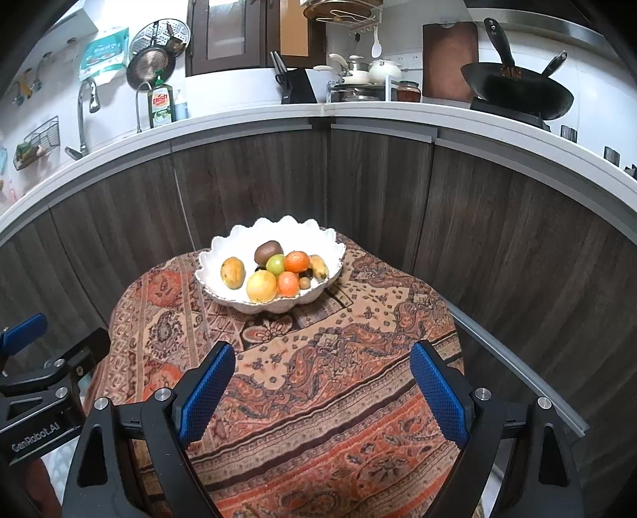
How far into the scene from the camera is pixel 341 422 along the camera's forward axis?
259mm

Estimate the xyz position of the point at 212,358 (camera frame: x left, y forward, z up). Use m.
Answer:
(0.046, 0.090, -0.035)

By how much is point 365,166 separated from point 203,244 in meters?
0.494

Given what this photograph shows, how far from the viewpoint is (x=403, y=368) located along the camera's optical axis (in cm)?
31.9

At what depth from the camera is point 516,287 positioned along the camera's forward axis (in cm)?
33.0

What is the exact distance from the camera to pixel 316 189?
755 mm

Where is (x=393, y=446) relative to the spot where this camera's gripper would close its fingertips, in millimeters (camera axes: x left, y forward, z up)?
(-81, 95, -163)

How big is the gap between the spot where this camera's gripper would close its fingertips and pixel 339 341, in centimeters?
24.8

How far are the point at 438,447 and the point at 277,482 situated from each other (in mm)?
184

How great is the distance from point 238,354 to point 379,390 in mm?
213

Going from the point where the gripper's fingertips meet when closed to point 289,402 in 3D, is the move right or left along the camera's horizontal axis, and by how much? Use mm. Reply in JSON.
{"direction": "left", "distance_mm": 43}

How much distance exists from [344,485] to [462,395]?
0.227m

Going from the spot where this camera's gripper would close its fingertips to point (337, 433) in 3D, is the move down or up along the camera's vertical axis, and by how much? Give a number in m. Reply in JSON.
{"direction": "down", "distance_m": 0.152}

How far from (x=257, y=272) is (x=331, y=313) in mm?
144

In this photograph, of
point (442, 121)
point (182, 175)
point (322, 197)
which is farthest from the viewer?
point (322, 197)

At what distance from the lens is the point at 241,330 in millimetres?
386

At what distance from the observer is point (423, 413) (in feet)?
0.845

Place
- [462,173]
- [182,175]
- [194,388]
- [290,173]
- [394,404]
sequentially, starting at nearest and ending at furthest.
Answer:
[194,388], [394,404], [462,173], [182,175], [290,173]

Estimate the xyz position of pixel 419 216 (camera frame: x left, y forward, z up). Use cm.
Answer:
(-20.5, 48.3, 12.1)

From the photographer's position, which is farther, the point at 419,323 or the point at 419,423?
the point at 419,323

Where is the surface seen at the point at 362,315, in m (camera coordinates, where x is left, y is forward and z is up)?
(-0.068, 0.406, -0.070)

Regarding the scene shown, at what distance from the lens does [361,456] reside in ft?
0.720

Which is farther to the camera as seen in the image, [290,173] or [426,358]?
[290,173]

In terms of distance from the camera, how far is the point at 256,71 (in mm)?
844

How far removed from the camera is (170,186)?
0.512m

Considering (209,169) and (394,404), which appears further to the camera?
(209,169)

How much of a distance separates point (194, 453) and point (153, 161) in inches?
24.00
